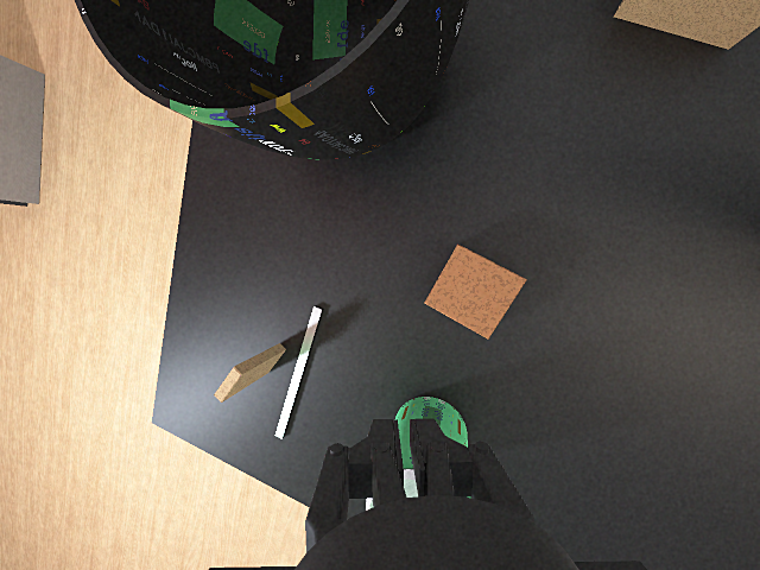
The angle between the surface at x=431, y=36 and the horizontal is 87°.
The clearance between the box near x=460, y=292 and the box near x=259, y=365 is 17.8 cm.
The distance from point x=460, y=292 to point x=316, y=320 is 15.9 cm.
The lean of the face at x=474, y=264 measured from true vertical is 90°.
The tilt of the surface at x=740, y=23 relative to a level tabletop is 90°.
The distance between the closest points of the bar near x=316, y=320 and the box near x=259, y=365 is 2.0 cm.
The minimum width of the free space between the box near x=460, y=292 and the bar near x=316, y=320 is 11.5 cm.
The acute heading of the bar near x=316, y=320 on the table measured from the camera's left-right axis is 71°.
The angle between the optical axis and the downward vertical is 16°.
